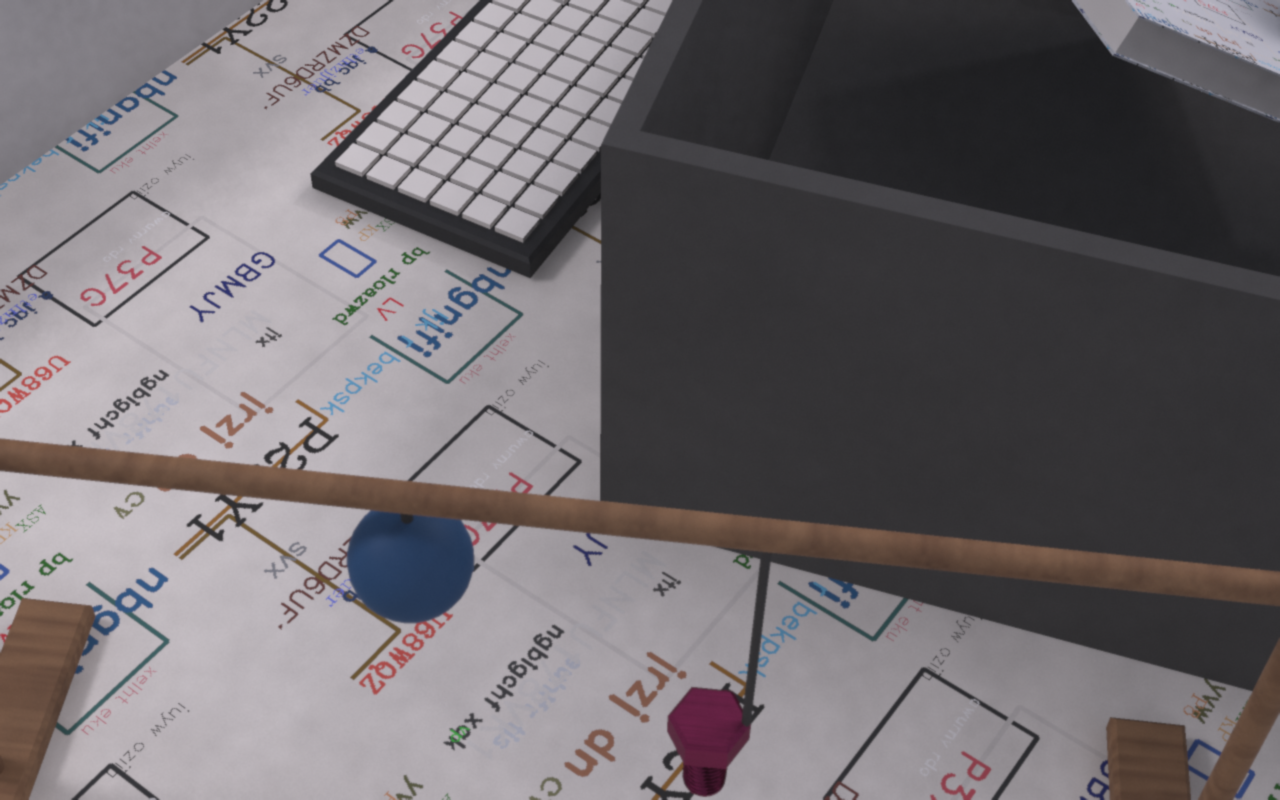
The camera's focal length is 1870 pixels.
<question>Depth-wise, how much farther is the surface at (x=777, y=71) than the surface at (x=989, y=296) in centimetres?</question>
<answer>27.5 cm</answer>
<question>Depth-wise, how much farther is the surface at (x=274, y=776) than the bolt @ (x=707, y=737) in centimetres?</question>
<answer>11.0 cm</answer>
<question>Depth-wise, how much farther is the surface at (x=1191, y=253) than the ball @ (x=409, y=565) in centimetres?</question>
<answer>37.2 cm</answer>
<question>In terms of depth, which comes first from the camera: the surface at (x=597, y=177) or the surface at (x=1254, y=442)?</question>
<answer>the surface at (x=1254, y=442)</answer>
